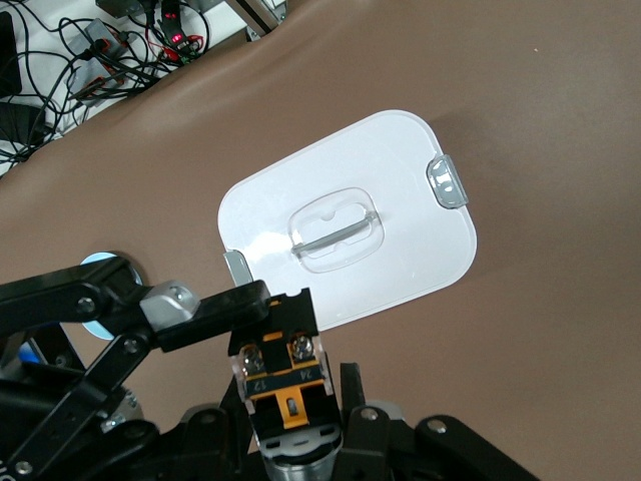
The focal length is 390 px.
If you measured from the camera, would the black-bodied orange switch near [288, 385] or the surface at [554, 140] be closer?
Of the black-bodied orange switch near [288, 385] and the surface at [554, 140], the lower depth value goes to the black-bodied orange switch near [288, 385].

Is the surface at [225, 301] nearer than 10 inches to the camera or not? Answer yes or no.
yes

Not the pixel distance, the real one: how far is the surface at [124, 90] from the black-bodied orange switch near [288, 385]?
In the real scene, the surface at [124, 90] and the black-bodied orange switch near [288, 385] are separated by 32.9 inches, point to point.

